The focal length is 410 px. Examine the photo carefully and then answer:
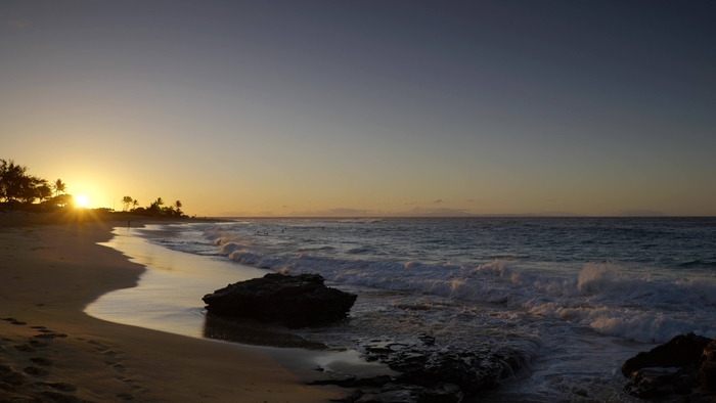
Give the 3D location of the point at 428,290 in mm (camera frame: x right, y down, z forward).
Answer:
(2981, 3807, 17578)

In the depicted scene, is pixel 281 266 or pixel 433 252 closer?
pixel 281 266

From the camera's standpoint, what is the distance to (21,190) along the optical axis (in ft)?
234

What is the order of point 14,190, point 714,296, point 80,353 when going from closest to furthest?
point 80,353 → point 714,296 → point 14,190

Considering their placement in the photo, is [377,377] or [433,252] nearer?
[377,377]

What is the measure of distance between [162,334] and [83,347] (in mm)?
2379

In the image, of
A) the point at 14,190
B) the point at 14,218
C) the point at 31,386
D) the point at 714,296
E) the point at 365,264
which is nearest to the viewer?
the point at 31,386

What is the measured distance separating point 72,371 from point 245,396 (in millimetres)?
2466

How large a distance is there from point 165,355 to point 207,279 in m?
11.5

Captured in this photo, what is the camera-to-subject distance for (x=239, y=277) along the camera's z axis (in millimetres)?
20078

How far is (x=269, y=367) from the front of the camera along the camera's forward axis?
7895 mm

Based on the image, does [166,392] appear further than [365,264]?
No

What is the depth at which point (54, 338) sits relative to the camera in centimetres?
723

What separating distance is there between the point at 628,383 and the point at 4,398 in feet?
30.6

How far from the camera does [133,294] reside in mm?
14258

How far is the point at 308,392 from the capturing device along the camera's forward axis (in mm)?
6617

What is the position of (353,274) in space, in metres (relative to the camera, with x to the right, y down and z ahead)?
(-0.24, 3.81, 21.53)

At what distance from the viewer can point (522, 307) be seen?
47.5 ft

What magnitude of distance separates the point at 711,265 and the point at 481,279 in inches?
627

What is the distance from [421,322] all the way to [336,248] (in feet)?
85.7

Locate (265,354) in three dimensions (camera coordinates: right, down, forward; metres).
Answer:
(-1.98, 3.27, 8.84)

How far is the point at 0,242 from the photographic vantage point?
22625 millimetres

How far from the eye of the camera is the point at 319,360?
8.48 m
